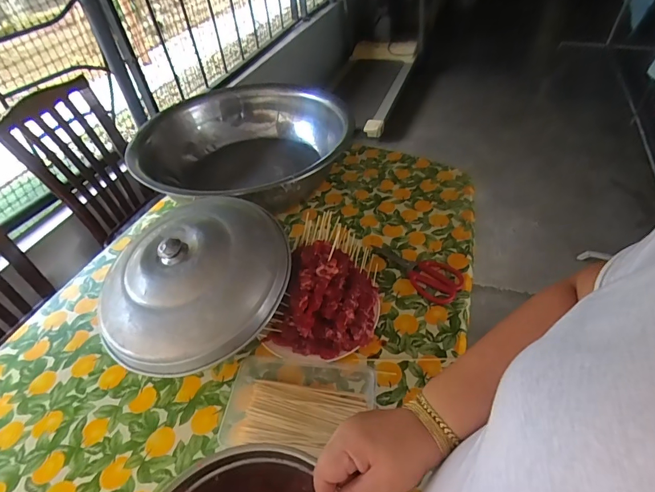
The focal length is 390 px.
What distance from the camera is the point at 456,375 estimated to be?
0.397m

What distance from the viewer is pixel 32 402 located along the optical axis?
708 millimetres

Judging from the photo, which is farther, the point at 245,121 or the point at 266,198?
the point at 245,121

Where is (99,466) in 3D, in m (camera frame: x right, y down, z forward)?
(-0.361, 0.349, 0.620)

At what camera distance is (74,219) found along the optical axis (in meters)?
1.471

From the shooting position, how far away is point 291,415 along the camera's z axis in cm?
64.0

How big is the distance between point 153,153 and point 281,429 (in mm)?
820

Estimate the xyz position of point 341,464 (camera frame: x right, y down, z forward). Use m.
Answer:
(0.013, 0.199, 0.357)

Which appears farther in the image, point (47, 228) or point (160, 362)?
point (47, 228)

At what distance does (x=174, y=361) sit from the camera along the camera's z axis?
0.624 metres

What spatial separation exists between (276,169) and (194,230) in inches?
22.26

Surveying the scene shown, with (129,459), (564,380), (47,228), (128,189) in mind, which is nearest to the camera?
(564,380)

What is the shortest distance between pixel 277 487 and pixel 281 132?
3.457 ft

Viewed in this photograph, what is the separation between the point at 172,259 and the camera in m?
0.672

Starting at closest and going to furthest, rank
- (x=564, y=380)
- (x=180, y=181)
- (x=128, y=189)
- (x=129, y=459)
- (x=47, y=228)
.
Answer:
1. (x=564, y=380)
2. (x=129, y=459)
3. (x=180, y=181)
4. (x=47, y=228)
5. (x=128, y=189)

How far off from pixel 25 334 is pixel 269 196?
591 millimetres

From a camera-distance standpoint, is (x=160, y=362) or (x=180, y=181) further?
(x=180, y=181)

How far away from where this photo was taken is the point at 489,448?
25.1 cm

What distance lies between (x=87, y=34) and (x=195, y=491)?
1.689m

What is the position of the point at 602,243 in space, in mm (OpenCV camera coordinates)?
(1358, -13, 1930)

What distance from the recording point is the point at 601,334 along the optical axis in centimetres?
21.9

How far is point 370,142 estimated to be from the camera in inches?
110.83

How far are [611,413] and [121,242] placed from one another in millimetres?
1070
